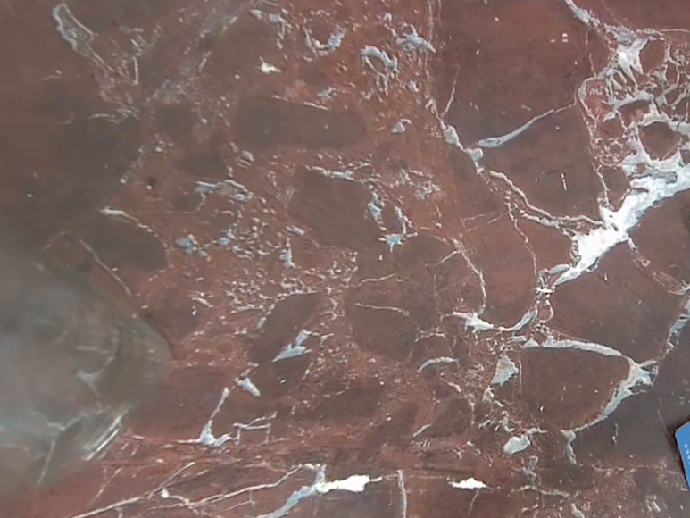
Input: Straight-line distance, the surface at 594,207 to the surface at 453,34? Round it.
Output: about 11cm
Input: Straight-line distance, the surface at 554,101 to the surface at 514,214? Round it.
Output: about 6cm
Input: Straight-line distance, the surface at 470,317 to the surface at 282,10? Round it.
Output: about 15cm
Input: What depth would a depth sensor at the camera report for the surface at 282,10? Round it.
Output: about 28cm
Input: Camera-to-surface at 554,101 range? Round it.
Output: about 29cm
